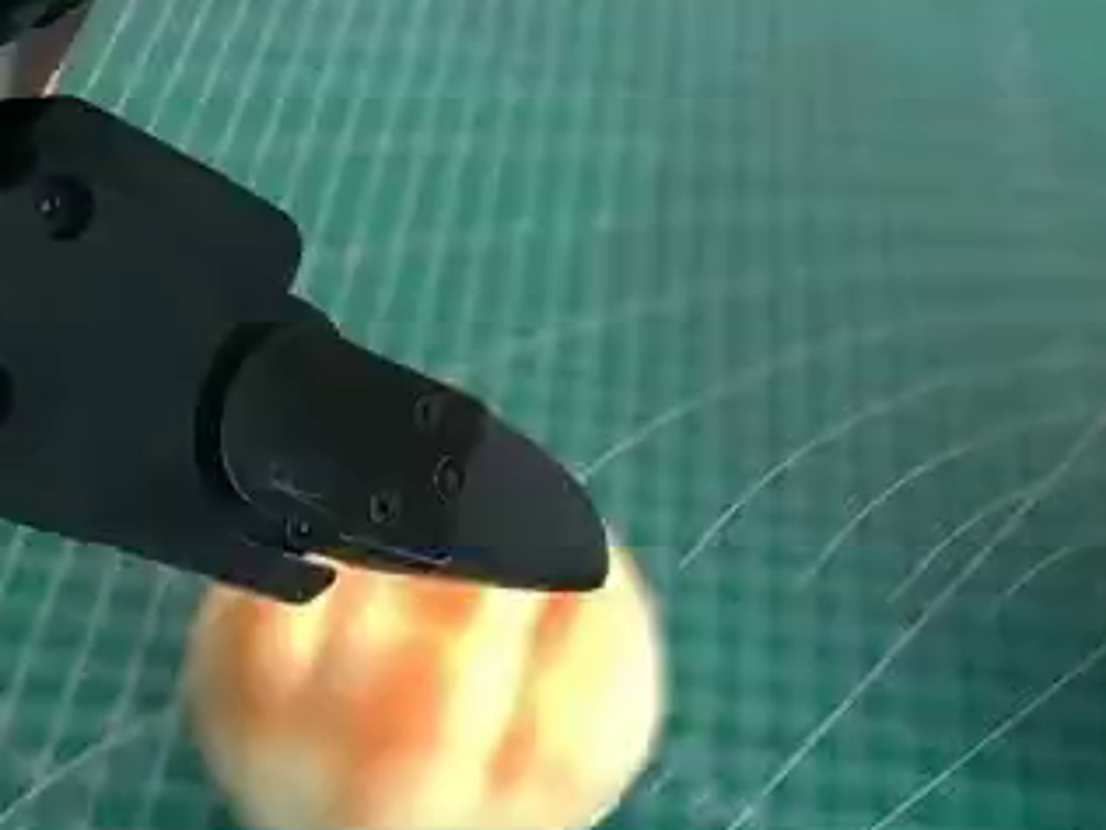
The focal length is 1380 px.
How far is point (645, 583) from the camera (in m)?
0.274
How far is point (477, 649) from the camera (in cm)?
20.8
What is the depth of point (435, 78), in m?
0.368
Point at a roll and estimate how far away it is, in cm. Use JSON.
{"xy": [425, 716], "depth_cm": 20.3}
